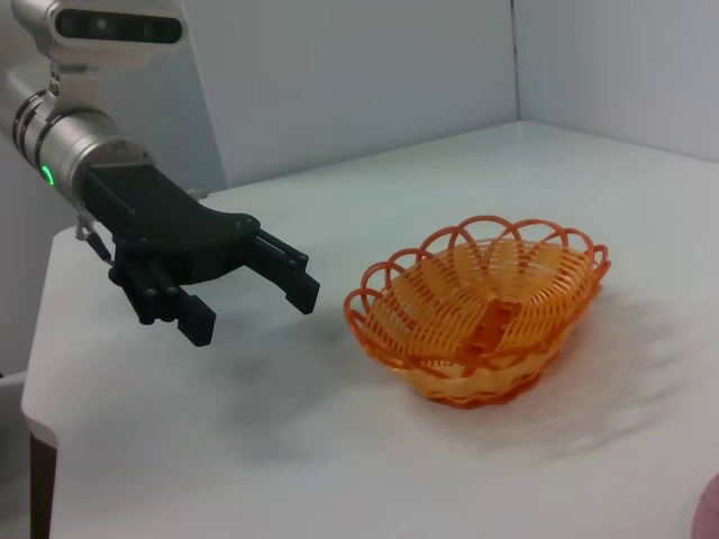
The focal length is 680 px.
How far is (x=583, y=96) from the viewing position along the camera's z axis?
0.773 m

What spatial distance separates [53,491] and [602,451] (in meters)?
0.254

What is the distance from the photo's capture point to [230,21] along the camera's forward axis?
766 mm

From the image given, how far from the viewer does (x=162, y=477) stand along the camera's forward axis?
1.060 ft

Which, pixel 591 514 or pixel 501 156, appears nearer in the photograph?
pixel 591 514

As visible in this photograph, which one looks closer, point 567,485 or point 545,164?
point 567,485

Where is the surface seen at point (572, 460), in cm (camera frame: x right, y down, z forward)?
(8.7, 8.1, 29.1)

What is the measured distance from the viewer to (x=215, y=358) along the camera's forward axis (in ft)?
1.388

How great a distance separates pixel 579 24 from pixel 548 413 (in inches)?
22.19

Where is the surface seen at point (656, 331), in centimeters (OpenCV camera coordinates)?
(15.8, 3.3, 37.4)

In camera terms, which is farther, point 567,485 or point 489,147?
point 489,147

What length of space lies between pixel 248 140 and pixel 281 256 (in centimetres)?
42.8

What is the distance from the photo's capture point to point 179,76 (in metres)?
1.077

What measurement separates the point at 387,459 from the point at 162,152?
35.89 inches

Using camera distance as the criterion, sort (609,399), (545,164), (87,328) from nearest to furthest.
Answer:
(609,399) < (87,328) < (545,164)

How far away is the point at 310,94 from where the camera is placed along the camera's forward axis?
32.24 inches

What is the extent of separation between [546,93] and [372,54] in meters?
0.219

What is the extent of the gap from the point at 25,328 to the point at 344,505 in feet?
3.362

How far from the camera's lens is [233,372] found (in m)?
0.405

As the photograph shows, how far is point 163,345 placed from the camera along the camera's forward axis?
1.482ft

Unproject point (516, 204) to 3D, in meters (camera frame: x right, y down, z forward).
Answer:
(0.131, -0.058, 0.599)

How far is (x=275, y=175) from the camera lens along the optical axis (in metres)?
0.837

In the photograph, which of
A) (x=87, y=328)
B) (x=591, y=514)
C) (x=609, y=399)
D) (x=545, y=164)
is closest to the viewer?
(x=591, y=514)
